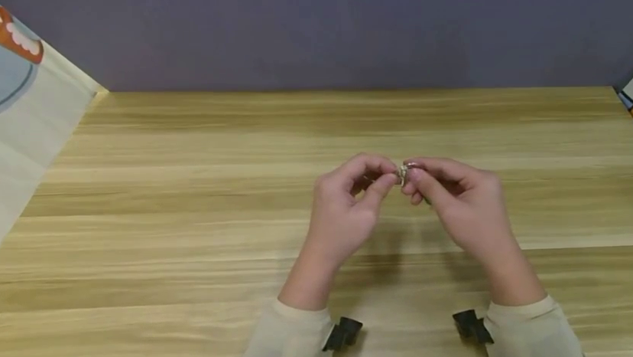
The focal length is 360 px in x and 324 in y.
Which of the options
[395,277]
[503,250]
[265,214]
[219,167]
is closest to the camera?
[503,250]

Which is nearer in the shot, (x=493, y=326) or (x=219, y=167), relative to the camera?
(x=493, y=326)

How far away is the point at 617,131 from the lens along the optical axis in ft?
1.816

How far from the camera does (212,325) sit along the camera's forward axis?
470 mm

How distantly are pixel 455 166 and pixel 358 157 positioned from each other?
9.6 centimetres

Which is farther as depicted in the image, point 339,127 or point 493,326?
point 339,127

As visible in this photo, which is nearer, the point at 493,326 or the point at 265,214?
the point at 493,326

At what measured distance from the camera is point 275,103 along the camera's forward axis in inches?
27.74

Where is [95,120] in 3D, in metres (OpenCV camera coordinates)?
(-0.381, -0.117, 0.702)

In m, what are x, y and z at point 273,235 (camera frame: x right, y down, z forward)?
(-0.057, 0.088, 0.523)

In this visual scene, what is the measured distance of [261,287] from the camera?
1.585 feet

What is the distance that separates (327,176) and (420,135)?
0.316 meters

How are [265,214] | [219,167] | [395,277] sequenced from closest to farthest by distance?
[395,277] < [265,214] < [219,167]

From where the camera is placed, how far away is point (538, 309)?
301mm

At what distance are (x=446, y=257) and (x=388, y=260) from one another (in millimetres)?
81

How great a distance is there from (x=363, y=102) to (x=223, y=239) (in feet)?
1.212

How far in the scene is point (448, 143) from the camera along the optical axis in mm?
587

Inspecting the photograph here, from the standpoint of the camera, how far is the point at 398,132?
24.16 inches

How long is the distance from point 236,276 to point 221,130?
288mm

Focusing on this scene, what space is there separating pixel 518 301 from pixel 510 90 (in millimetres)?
519

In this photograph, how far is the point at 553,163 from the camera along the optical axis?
0.533 metres

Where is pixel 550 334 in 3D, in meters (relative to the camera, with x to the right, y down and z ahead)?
(0.202, 0.151, 0.289)

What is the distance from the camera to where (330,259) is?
0.344m
